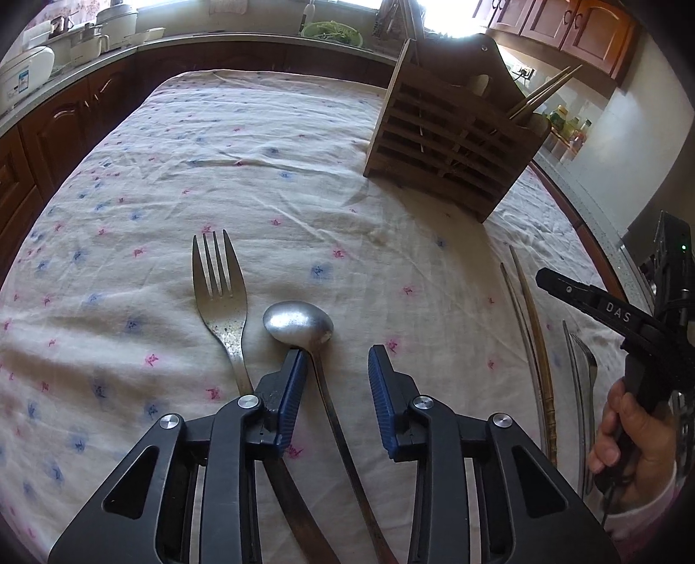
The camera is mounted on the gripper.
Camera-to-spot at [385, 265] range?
17.3 cm.
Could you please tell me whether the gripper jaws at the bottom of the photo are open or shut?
The gripper jaws are open.
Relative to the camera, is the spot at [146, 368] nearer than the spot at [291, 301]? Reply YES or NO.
YES.
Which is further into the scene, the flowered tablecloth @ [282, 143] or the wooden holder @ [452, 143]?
The flowered tablecloth.
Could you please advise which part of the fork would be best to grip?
Its handle, away from the tines.
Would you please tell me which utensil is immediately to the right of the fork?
A spoon.
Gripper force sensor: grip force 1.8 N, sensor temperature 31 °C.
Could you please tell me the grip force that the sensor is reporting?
The reported grip force is 1.8 N.
